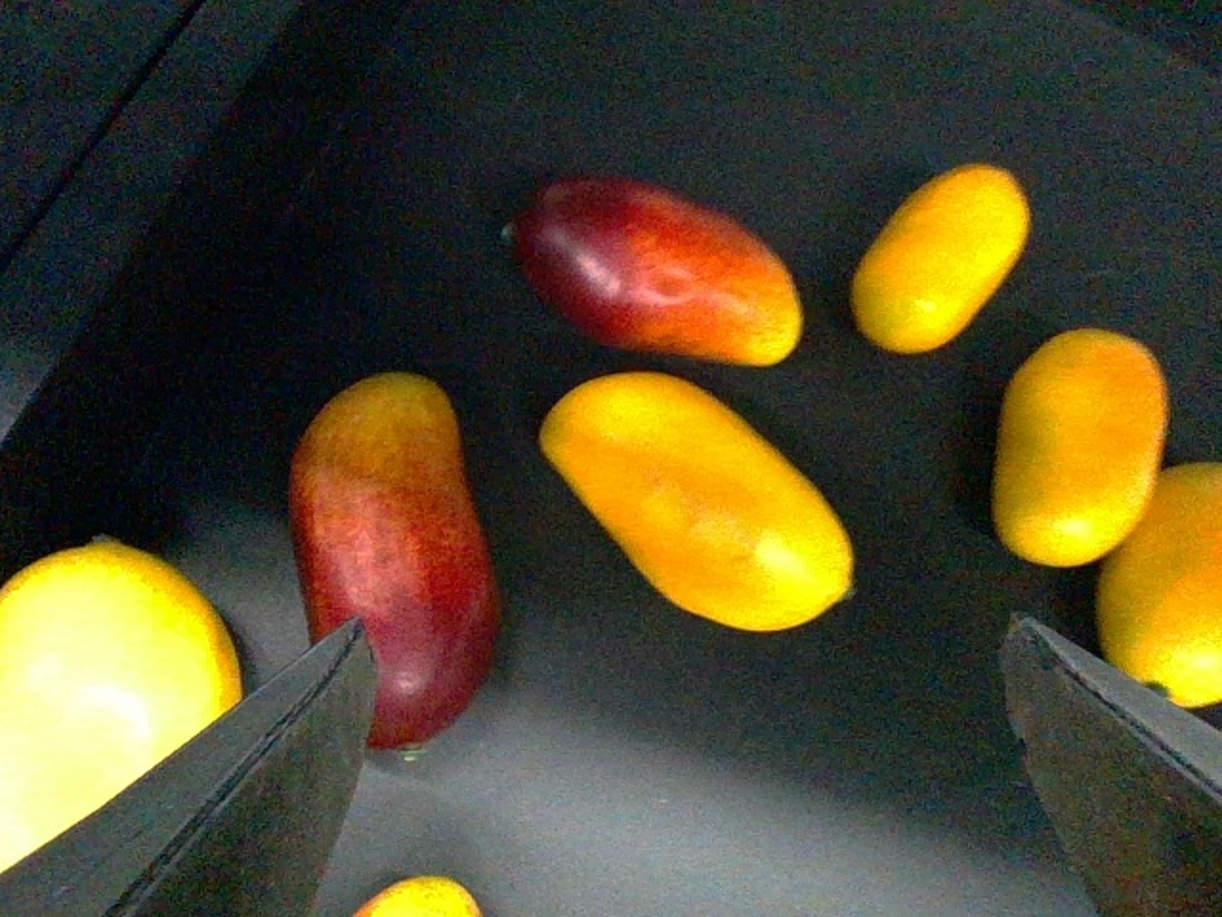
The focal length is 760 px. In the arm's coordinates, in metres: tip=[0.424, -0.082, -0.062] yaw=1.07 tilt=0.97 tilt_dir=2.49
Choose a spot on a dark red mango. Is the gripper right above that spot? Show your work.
Dark red mango: at (392, 554)
Going straight down, the gripper lands at: (520, 746)
Offset right in the picture ≈ -0.047 m
Offset up in the picture ≈ 0.048 m
Picture right, in the arm's axes = (cos(yaw), sin(yaw)) = (cos(1.07), sin(1.07)) = (0.480, 0.877)
Picture up, in the arm's axes = (-sin(yaw), cos(yaw)) = (-0.877, 0.480)
Move = offset right × picture right + offset up × picture up = -0.047 × (0.480, 0.877) + 0.048 × (-0.877, 0.480) = (-0.065, -0.018) m
Target = tip + move = (0.424, -0.082) + (-0.065, -0.018) = (0.359, -0.100) m
Length of the move = √((-0.065)² + (-0.018)²) = 0.067 m
Lined up (within 0.02 m)? 0.067 ≥ 0.02, so no
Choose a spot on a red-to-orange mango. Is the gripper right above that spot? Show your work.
Red-to-orange mango: at (661, 266)
Going straight down, the gripper lands at: (520, 746)
Offset right in the picture ≈ 0.034 m
Offset up in the picture ≈ 0.159 m
Picture right, in the arm's axes = (cos(yaw), sin(yaw)) = (cos(1.07), sin(1.07)) = (0.480, 0.877)
Picture up, in the arm's axes = (-sin(yaw), cos(yaw)) = (-0.877, 0.480)
Move = offset right × picture right + offset up × picture up = 0.034 × (0.480, 0.877) + 0.159 × (-0.877, 0.480) = (-0.123, 0.106) m
Target = tip + move = (0.424, -0.082) + (-0.123, 0.106) = (0.301, 0.024) m
Length of the move = √((-0.123)² + 0.106²) = 0.162 m
Lined up (within 0.02 m)? 0.162 ≥ 0.02, so no
